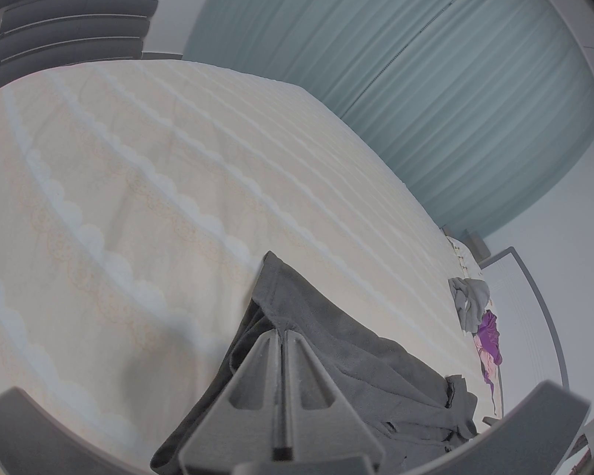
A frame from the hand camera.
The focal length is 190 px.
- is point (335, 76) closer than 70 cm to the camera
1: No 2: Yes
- 1: No
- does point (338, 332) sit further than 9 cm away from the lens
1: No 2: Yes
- 2: Yes
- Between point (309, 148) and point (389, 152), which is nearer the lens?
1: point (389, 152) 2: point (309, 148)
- 2: point (309, 148)
